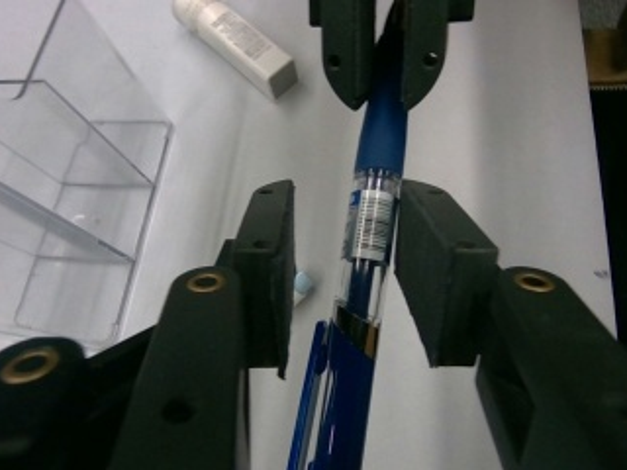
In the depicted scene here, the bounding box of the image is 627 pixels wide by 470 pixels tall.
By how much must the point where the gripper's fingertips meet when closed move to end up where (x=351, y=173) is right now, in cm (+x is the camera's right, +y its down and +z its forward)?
(1.3, -2.6, 10.2)

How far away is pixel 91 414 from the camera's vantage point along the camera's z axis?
0.062 metres

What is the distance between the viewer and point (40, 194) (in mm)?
151

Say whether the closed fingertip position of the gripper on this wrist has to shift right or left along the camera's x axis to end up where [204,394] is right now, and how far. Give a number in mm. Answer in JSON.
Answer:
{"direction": "left", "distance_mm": 19}

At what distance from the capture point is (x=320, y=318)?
0.186 meters

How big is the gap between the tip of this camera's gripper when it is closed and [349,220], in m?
0.008

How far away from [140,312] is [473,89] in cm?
19.8

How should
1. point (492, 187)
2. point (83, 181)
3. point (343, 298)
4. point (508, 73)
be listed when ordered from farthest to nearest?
point (508, 73), point (492, 187), point (83, 181), point (343, 298)

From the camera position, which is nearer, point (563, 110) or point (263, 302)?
point (263, 302)

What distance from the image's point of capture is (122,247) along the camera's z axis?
203mm

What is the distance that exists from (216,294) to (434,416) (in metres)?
0.129

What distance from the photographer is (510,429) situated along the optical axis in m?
0.065

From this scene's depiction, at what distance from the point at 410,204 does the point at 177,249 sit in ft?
0.480

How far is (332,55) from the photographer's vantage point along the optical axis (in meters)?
0.099

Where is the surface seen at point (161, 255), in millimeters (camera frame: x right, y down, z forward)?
(-75, 10, 210)

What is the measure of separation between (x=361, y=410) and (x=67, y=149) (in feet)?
0.475

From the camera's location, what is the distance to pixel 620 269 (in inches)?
7.07

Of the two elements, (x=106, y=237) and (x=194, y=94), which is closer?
(x=106, y=237)

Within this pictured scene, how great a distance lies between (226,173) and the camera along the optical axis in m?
0.222

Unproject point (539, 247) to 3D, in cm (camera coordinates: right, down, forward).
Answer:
(9.8, 0.5, 18.2)

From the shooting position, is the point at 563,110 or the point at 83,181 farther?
the point at 563,110

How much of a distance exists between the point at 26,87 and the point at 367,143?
0.394ft

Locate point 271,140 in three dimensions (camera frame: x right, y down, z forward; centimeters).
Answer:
(-2.2, -5.0, 22.4)

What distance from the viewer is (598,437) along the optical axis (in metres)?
0.045

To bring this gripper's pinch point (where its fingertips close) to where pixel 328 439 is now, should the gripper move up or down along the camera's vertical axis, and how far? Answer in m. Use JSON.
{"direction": "down", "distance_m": 0.047}

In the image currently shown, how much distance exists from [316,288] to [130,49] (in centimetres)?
19.7

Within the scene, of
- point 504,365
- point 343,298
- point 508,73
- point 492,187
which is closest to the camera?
point 504,365
